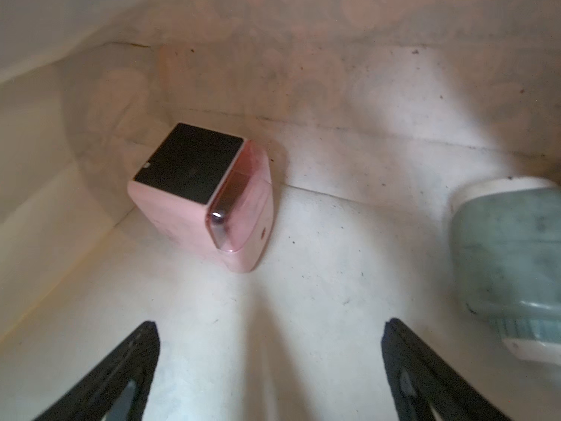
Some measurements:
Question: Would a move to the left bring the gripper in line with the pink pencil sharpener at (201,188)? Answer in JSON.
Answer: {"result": true}

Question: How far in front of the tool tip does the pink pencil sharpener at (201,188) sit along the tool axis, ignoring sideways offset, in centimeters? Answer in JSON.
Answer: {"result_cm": 6.4}

